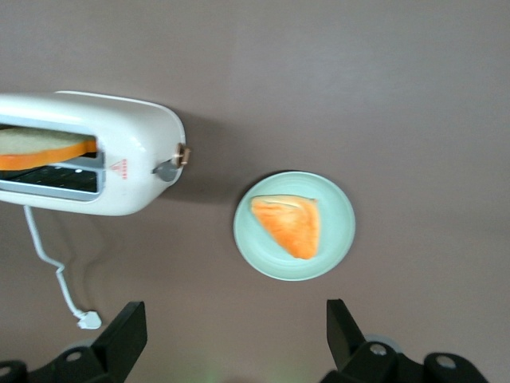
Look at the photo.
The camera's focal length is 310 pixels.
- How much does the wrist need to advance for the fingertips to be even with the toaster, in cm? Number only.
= 19.6
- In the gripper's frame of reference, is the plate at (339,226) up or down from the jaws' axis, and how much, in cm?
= down by 5.3
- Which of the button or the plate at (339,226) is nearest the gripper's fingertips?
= button
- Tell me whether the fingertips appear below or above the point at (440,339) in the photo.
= above
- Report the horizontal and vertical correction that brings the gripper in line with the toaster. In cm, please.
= left by 14.6, up by 7.3
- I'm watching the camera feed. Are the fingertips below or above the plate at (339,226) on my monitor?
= below
